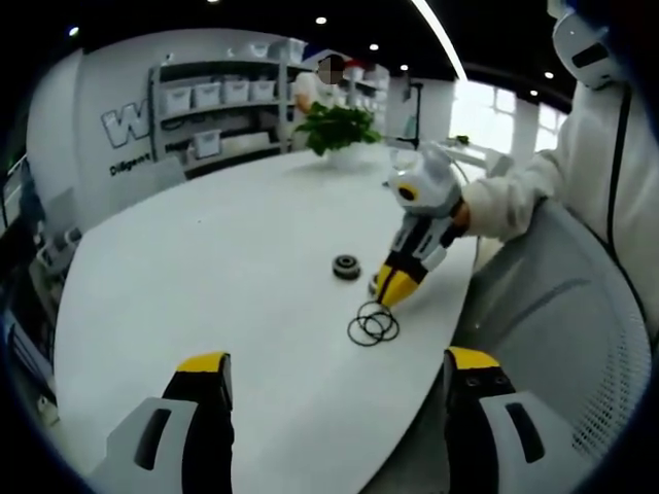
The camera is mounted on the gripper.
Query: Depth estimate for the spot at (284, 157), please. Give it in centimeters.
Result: I'd estimate 119.9 cm.
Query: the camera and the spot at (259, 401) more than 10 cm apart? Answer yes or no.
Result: yes
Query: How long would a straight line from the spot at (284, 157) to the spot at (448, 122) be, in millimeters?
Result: roughly 4776 mm
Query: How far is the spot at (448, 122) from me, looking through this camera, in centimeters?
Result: Roughly 399.0 cm from the viewpoint.
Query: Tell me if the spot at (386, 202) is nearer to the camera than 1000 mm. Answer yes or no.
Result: yes
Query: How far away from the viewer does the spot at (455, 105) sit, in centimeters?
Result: The depth is 367.6 cm.
